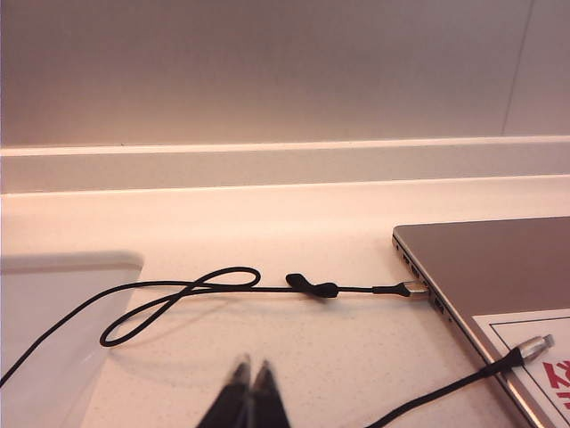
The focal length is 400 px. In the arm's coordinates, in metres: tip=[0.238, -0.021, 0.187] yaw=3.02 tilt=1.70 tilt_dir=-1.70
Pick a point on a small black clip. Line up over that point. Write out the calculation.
Small black clip: at (313, 286)
Going straight down, the gripper lands: below the picture
Offset right in the picture ≈ 0.023 m
Offset up in the picture ≈ 0.201 m
Picture right, in the arm's axes = (cos(yaw), sin(yaw)) = (cos(3.02), sin(3.02)) = (-0.993, 0.121)
Picture up, in the arm's axes = (-sin(yaw), cos(yaw)) = (-0.121, -0.993)
Move = offset right × picture right + offset up × picture up = 0.023 × (-0.993, 0.121) + 0.201 × (-0.121, -0.993) = (-0.047, -0.197) m
New position = tip + move = (0.238, -0.021) + (-0.047, -0.197) = (0.191, -0.218) m
Length of the move = √((-0.047)² + (-0.197)²) = 0.203 m
Lined up before the move (within 0.02 m)? 0.203 ≥ 0.02, so no
